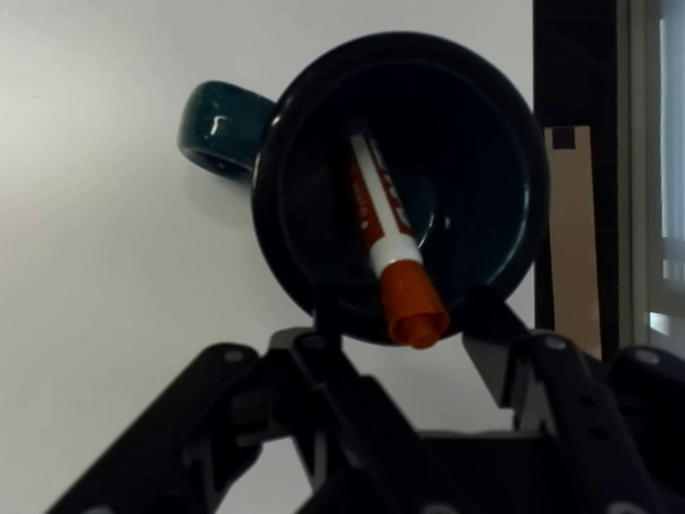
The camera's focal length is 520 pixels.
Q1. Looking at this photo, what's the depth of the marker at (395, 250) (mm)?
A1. Roughly 185 mm.

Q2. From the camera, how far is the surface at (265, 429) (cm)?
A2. Roughly 11.7 cm.

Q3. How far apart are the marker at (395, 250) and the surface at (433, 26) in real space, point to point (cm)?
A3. Roughly 14.6 cm.

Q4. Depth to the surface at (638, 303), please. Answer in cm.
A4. Roughly 110.2 cm.

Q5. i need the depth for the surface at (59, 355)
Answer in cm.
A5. Roughly 23.5 cm.

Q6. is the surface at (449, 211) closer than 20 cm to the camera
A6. No.

